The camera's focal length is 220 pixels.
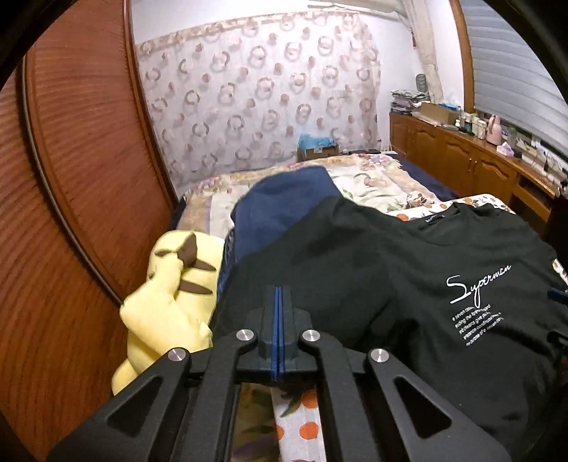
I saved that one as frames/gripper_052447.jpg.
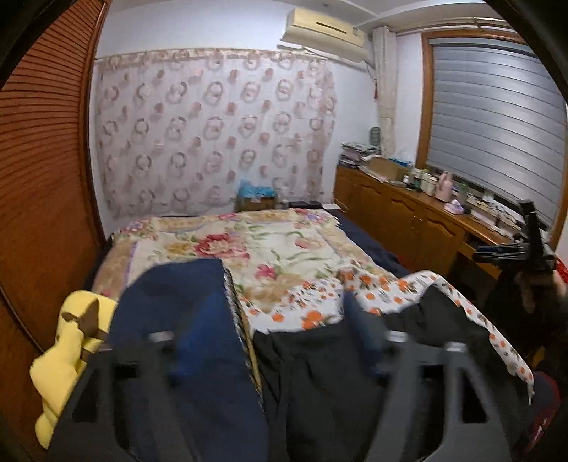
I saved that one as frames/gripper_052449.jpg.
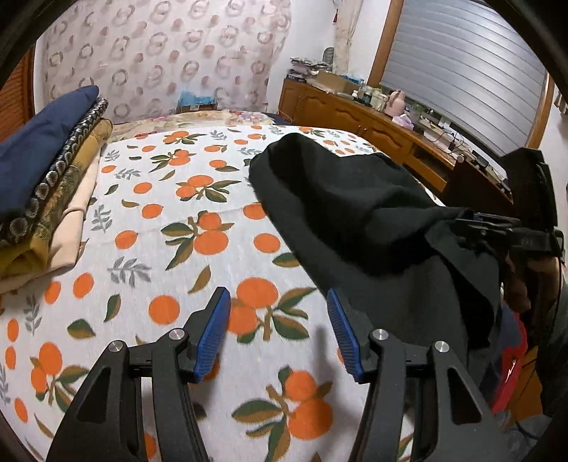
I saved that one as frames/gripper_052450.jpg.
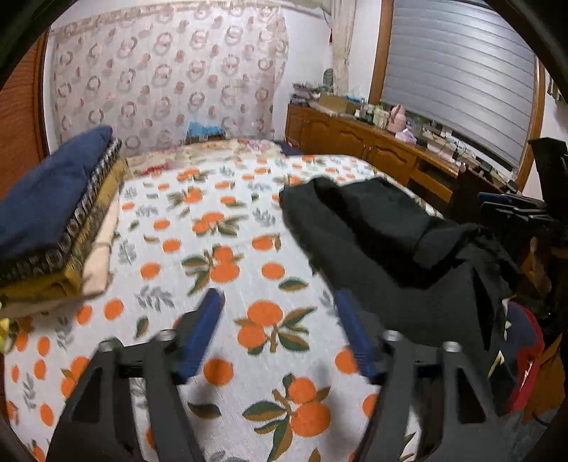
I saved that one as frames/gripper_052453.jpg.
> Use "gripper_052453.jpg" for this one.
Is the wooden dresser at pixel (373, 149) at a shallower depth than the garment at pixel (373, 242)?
No.
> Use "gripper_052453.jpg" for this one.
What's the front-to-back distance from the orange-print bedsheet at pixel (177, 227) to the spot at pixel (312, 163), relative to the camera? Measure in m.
0.21
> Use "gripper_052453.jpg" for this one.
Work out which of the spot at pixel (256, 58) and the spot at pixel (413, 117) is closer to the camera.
spot at pixel (413, 117)
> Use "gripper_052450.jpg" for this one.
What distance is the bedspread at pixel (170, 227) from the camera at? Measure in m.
0.18
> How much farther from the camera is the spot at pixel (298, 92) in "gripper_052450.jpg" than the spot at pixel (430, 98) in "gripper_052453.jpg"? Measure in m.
0.60
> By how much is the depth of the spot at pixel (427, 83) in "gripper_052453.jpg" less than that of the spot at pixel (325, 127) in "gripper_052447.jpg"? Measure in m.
0.77
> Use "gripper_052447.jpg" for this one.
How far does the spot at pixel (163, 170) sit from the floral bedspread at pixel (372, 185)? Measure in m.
1.12
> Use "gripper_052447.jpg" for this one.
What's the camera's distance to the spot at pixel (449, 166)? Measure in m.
1.30
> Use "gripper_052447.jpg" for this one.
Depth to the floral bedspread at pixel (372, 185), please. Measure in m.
1.05
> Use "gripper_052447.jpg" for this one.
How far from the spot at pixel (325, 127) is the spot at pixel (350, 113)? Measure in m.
0.30
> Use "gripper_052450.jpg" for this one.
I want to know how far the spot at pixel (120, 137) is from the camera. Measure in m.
0.82
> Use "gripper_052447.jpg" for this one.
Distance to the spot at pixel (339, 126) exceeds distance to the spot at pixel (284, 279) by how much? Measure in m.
1.69
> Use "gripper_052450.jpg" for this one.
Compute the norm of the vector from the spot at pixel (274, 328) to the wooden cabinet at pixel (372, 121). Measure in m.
1.55
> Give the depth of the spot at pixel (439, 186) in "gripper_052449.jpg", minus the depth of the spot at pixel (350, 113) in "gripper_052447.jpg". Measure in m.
-0.44
